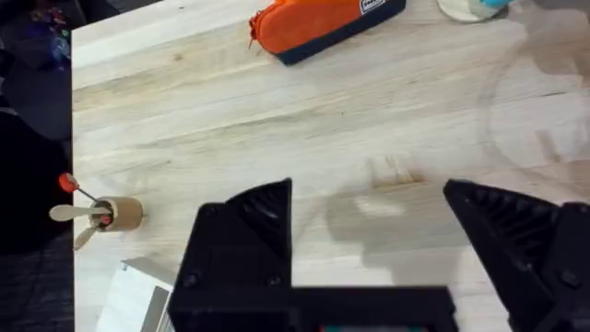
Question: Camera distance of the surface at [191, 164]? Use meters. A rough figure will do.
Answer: 0.57 m, roughly.

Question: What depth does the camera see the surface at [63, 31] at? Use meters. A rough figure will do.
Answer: About 1.26 m.

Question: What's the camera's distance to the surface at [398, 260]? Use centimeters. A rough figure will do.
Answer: About 46 cm from the camera.

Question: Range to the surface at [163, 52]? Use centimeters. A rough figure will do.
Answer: Approximately 62 cm.

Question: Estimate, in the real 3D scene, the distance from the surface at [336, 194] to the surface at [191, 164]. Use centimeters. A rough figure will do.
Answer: It's about 25 cm.

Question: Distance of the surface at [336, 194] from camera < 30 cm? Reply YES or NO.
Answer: NO

